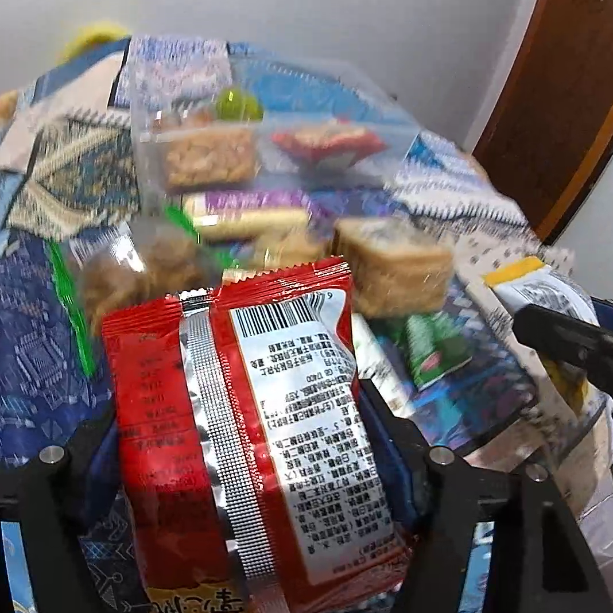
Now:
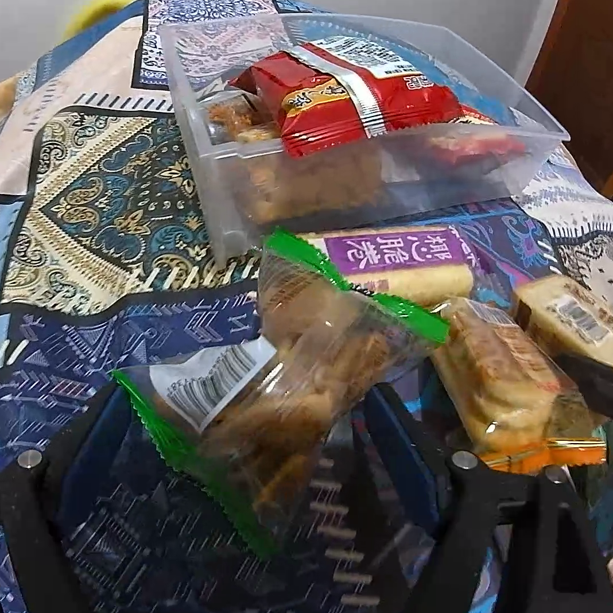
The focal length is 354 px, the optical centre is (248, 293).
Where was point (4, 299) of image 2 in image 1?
[8, 224]
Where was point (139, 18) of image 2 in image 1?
[121, 53]
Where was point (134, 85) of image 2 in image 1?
[109, 104]
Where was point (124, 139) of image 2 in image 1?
[98, 142]
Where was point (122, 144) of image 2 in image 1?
[96, 145]
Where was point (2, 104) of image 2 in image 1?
[4, 112]
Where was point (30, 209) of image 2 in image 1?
[29, 179]
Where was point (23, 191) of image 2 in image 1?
[24, 169]
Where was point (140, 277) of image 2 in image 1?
[95, 217]
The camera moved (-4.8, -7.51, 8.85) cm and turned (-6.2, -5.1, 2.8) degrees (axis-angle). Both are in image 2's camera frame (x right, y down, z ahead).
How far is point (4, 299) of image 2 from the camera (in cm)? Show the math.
In image 1: (8, 224)
Lens distortion: too large to triangulate
Depth ≈ 15.2 cm
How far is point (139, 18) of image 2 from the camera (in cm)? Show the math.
In image 1: (121, 53)
Lens distortion: too large to triangulate
Depth ≈ 32.3 cm
